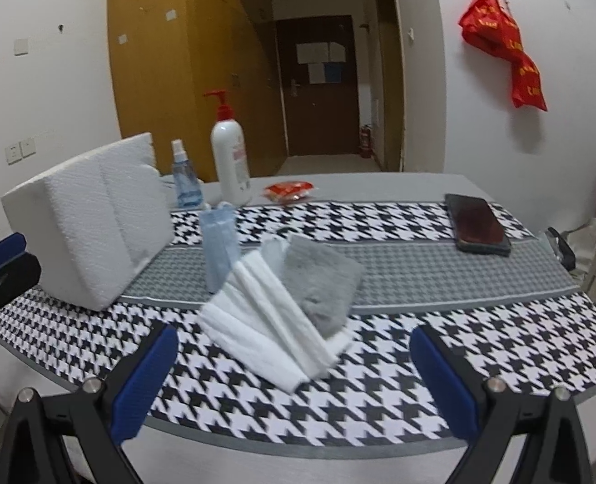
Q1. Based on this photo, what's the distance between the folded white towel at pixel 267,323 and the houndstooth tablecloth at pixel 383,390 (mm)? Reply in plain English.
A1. As the crow flies, the folded white towel at pixel 267,323 to the houndstooth tablecloth at pixel 383,390 is 103 millimeters.

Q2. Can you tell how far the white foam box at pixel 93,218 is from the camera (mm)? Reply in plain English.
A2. The distance between the lens and the white foam box at pixel 93,218 is 232 millimeters.

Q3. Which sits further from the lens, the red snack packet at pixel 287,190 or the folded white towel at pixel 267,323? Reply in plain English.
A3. Comparing how far the folded white towel at pixel 267,323 and the red snack packet at pixel 287,190 are from the camera, the farther is the red snack packet.

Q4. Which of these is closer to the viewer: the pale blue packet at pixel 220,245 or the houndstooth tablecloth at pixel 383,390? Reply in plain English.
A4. Checking the pale blue packet at pixel 220,245 against the houndstooth tablecloth at pixel 383,390, the one with less depth is the houndstooth tablecloth.

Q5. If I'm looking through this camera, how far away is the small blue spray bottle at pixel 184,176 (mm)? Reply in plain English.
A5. The small blue spray bottle at pixel 184,176 lies at roughly 474 millimeters from the camera.

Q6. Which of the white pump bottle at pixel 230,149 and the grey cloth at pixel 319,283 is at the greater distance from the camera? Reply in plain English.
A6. Between the white pump bottle at pixel 230,149 and the grey cloth at pixel 319,283, the one lying at greater depth is the white pump bottle.

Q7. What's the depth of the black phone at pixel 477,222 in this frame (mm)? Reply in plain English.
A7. From the viewpoint of this photo, the black phone at pixel 477,222 is 327 millimeters away.

